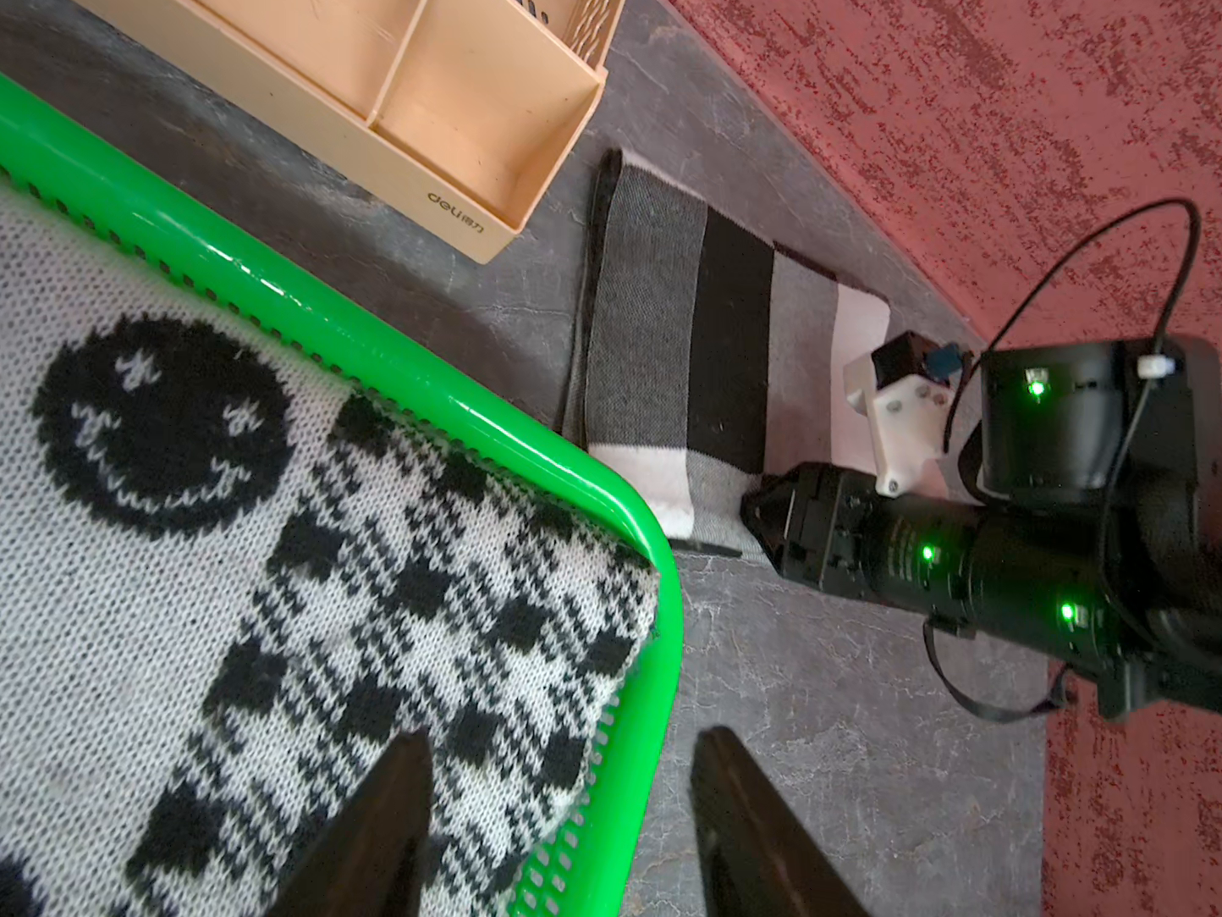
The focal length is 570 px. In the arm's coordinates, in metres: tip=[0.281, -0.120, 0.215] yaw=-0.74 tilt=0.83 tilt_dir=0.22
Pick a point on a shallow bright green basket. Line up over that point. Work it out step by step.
Shallow bright green basket: pixel (285, 282)
Where the gripper would land: (375, 645)
Offset right in the picture: about -0.039 m
Offset up in the picture: about 0.112 m
Picture right, in the arm's axes = (cos(yaw), sin(yaw)) = (cos(-0.74), sin(-0.74)) = (0.738, -0.674)
Picture up, in the arm's axes = (-sin(yaw), cos(yaw)) = (0.674, 0.738)
Move = offset right * picture right + offset up * picture up = -0.039 * (0.738, -0.674) + 0.112 * (0.674, 0.738) = (0.047, 0.109) m
Target = tip + move = (0.281, -0.120) + (0.047, 0.109) = (0.328, -0.011) m
Length of the move = sqrt(0.047^2 + 0.109^2) = 0.119 m
Lined up before moving (within 0.02 m)? 0.119 >= 0.02, so no
